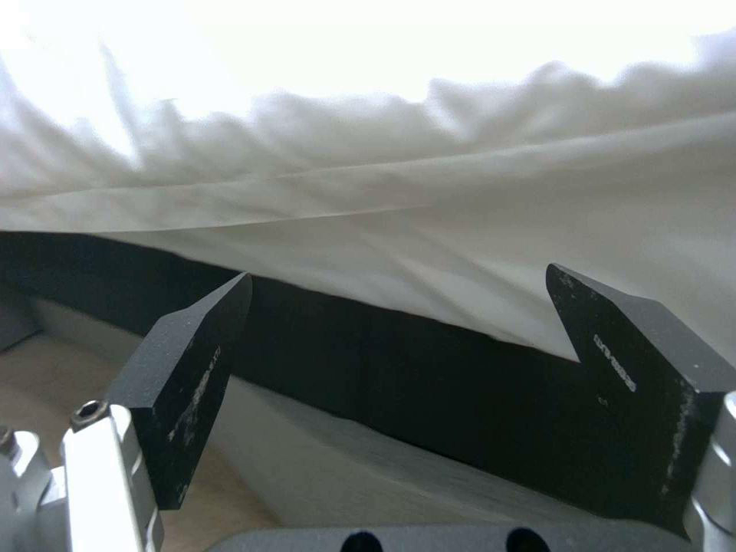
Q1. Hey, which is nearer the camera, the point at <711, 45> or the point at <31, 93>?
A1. the point at <711, 45>

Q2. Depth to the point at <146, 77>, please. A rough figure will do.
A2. approximately 37 centimetres

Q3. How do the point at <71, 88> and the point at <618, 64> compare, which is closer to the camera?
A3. the point at <618, 64>

